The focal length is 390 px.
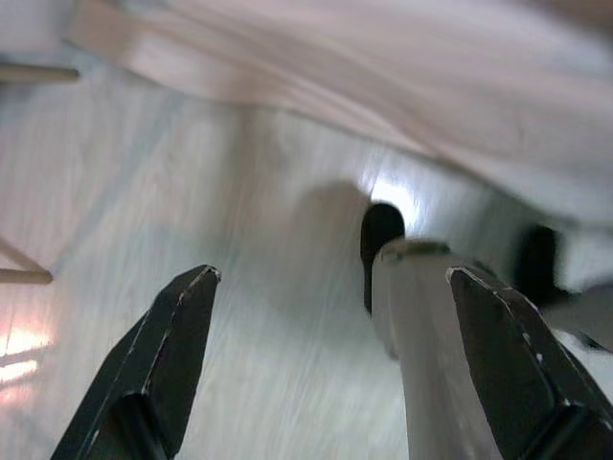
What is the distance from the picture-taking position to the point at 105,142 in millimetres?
623

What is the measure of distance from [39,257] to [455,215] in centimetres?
68.7

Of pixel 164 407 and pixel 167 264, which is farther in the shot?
pixel 167 264

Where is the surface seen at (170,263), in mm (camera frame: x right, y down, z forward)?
(-223, 55, 628)

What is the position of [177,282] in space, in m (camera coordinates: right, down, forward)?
(-0.031, 0.013, 0.093)

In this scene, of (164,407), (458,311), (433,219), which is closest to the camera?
(164,407)

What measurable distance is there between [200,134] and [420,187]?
0.343 meters

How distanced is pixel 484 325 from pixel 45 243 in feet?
2.461

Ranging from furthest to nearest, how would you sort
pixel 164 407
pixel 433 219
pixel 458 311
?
pixel 433 219 → pixel 458 311 → pixel 164 407

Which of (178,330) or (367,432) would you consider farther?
(367,432)

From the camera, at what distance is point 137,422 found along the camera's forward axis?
0.070m

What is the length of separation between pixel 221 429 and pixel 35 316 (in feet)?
1.243

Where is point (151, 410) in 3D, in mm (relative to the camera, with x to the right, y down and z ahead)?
(-28, 33, 70)

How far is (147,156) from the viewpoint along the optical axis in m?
0.617

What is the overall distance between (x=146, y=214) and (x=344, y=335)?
0.375 m

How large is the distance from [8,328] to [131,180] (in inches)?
14.13

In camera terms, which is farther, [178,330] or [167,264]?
[167,264]

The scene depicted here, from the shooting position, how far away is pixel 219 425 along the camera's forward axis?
0.670 meters

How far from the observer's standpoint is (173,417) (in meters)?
0.077

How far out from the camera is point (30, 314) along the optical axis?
0.678 meters

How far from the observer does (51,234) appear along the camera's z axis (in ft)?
2.153

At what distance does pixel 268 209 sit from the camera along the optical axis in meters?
0.618

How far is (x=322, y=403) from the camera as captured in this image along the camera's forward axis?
25.31 inches
